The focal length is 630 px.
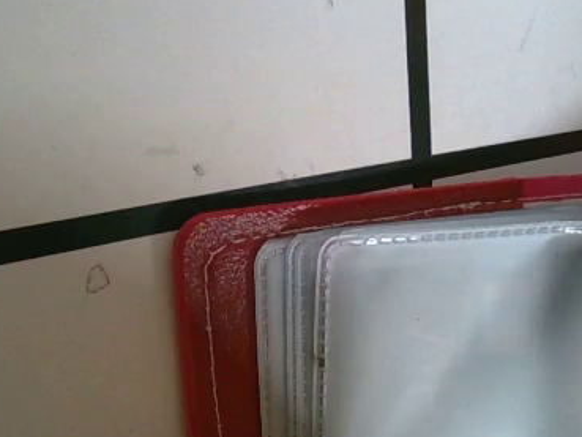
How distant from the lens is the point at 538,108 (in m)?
0.109

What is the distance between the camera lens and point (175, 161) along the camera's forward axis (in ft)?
0.266

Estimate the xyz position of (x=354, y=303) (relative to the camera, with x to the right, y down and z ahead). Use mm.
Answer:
(9, 12, 87)

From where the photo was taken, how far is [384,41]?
9.3 centimetres

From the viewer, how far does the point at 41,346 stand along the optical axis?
76mm

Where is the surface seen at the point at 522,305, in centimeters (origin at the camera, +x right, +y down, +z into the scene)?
(3.6, 1.4, 9.6)

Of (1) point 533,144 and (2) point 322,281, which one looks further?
(1) point 533,144

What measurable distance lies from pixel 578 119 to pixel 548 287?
3.7 cm

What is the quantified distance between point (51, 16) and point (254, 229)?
35 millimetres

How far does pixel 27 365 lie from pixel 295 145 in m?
0.045

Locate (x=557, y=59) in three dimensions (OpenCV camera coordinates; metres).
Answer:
(0.046, -0.028, 0.109)

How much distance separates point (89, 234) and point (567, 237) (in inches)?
2.73

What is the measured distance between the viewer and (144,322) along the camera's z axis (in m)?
0.082

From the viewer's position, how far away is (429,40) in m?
0.096

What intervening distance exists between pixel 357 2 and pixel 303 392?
0.182ft

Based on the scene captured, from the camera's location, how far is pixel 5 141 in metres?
0.072

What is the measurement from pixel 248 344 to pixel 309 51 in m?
0.041

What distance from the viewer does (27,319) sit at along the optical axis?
0.075 metres

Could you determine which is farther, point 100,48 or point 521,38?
point 521,38

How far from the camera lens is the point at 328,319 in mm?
87
